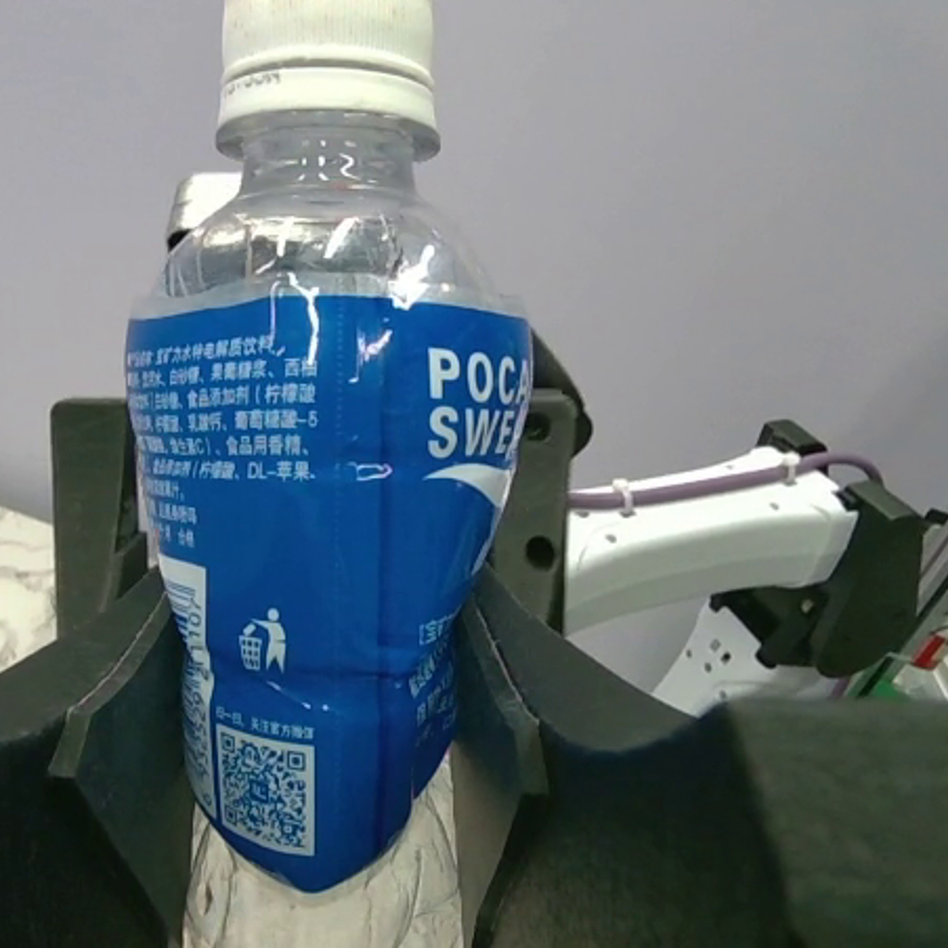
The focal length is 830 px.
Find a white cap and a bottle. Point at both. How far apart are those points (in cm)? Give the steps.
White cap: at (330, 30), depth ≈ 10.8 cm
Bottle: at (330, 365), depth ≈ 9.6 cm
Difference in the image plane ≈ 4.6 cm
Depth difference = 10.8 − 9.6 = 1.2 cm
Straight-line distance = √(difference in the image plane² + depth difference²) = √(4.6² + 1.2²) = 4.8 cm
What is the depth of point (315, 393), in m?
0.096
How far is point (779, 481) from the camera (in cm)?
41.9
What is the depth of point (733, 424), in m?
0.740
